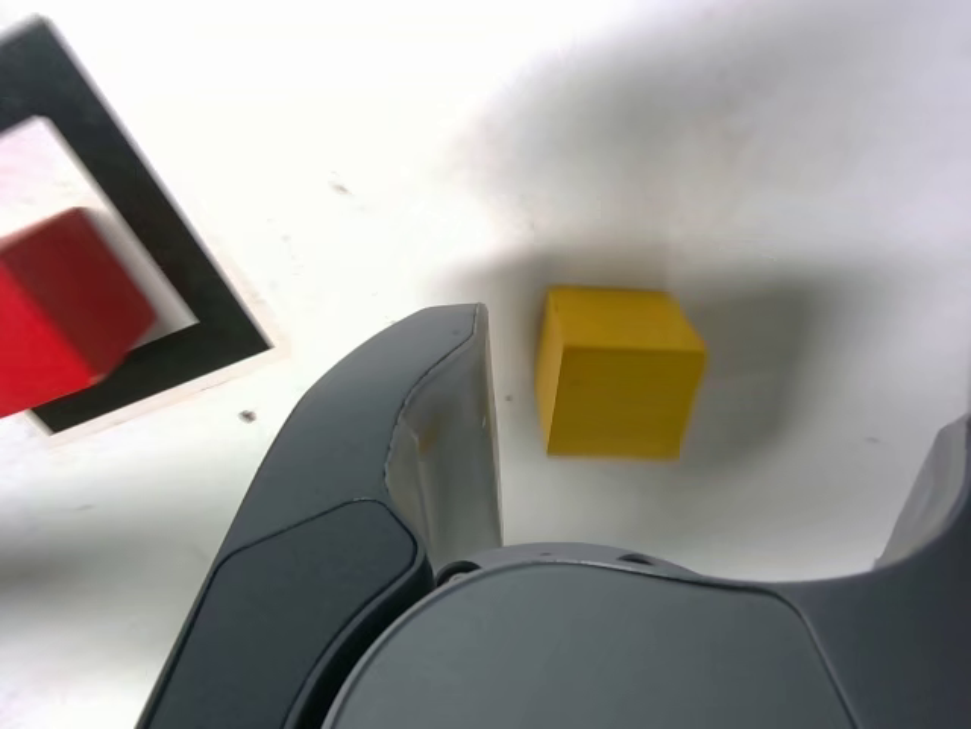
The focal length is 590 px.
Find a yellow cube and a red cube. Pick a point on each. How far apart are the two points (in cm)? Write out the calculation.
Yellow cube: pixel (622, 353), depth ≈ 15.9 cm
Red cube: pixel (76, 312), depth ≈ 16.1 cm
Gap across the image ≈ 14.9 cm
Depth gap = 16.1 − 15.9 = 0.2 cm
Straight-line distance = √(gap across the image² + depth gap²) = √(14.9² + 0.2²) = 14.9 cm
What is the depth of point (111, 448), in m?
0.224
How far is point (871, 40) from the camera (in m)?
0.155
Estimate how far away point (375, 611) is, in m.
0.064
